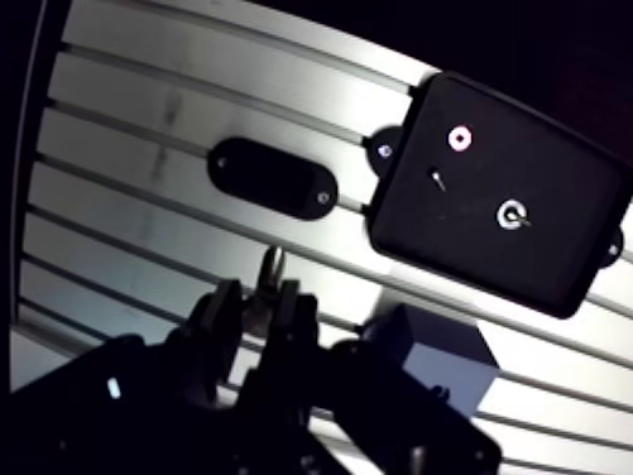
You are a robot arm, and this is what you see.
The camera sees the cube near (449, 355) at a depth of 33.4 cm.
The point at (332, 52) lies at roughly 34.4 cm from the camera.
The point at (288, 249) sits 39.7 cm from the camera.
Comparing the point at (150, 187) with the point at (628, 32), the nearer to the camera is the point at (150, 187).
